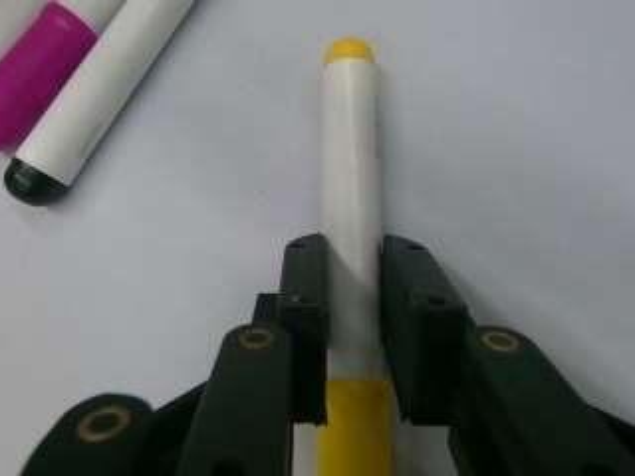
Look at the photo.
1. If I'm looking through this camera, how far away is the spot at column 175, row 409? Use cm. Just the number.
6.3
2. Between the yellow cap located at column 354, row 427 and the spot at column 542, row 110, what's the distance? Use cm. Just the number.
10.1
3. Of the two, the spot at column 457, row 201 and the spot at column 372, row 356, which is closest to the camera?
spot at column 372, row 356
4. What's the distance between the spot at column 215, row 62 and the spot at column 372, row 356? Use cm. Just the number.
10.1
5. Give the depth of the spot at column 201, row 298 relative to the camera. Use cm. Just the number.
11.6
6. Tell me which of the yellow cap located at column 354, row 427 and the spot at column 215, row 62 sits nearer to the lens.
yellow cap located at column 354, row 427
